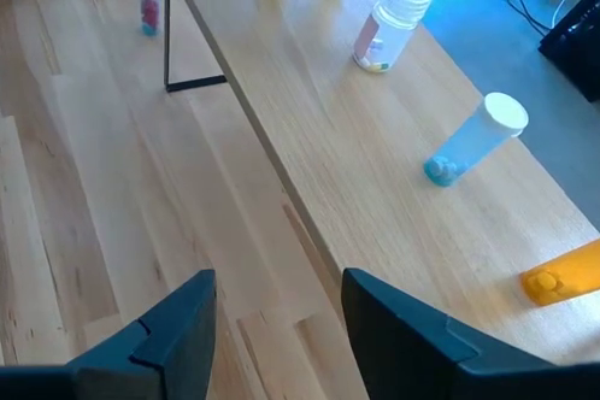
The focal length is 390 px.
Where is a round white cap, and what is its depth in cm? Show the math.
Position in the image: (501, 109)
Edges: (485, 99), (526, 126)
Apparent size = sqrt((526 - 485)**2 + (126 - 99)**2) = 49 px
Physical size ~ 2.6 cm
Depth = focal length * physical size / apparent size = 390 * 2.6 / 49 = 20.7 cm
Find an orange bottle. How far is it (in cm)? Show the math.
Position in the image: (587, 270)
Edges: (572, 251), (591, 291)
Apparent size = sqrt((591 - 572)**2 + (291 - 251)**2) = 44 px
Physical size ~ 2.3 cm
Depth = focal length * physical size / apparent size = 390 * 2.3 / 44 = 20.4 cm
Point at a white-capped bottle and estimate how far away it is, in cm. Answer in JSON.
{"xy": [394, 18], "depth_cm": 26.5}
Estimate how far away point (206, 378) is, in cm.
9.1
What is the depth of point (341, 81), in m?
0.287
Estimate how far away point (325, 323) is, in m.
0.351
